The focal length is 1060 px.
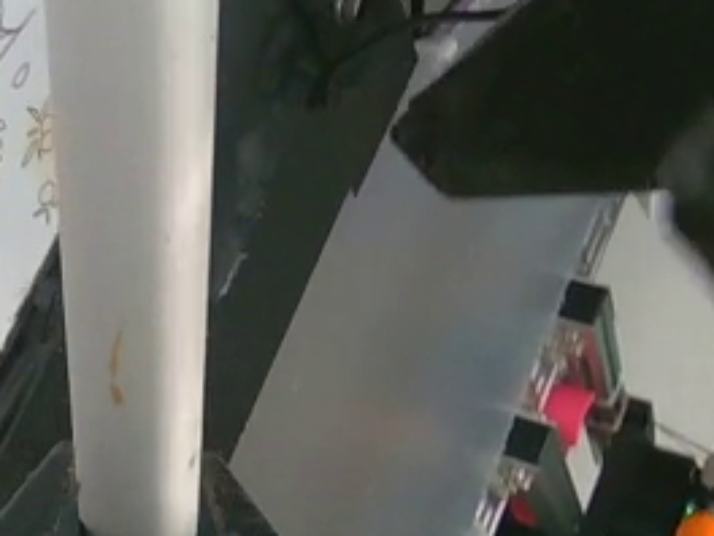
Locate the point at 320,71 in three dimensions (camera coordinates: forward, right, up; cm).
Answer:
(36.1, -1.3, 6.5)

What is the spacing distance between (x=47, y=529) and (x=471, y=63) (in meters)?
0.08

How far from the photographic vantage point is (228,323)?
0.35m

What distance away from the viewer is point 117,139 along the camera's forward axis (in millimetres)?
80

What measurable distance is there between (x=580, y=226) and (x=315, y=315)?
1.264 ft

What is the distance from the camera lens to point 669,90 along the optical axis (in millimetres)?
141

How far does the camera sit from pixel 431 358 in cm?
54.6

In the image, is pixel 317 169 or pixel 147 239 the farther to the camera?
pixel 317 169

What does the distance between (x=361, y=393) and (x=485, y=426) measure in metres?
0.23

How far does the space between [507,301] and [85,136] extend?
0.57m

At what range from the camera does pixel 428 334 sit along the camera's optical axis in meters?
0.54

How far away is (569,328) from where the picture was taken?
30.65 inches

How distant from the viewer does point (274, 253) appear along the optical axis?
363mm

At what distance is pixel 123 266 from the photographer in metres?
0.09

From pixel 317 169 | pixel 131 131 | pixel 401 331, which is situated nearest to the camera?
pixel 131 131

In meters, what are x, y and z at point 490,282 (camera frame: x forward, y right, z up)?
(0.606, 0.071, -0.009)

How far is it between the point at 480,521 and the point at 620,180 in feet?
2.05

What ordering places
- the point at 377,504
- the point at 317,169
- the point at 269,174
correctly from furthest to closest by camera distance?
the point at 377,504
the point at 317,169
the point at 269,174

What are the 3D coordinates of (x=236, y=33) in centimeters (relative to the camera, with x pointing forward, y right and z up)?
(31.2, -3.5, 6.8)

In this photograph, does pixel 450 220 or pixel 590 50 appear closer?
pixel 590 50

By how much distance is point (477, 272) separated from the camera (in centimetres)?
57.9
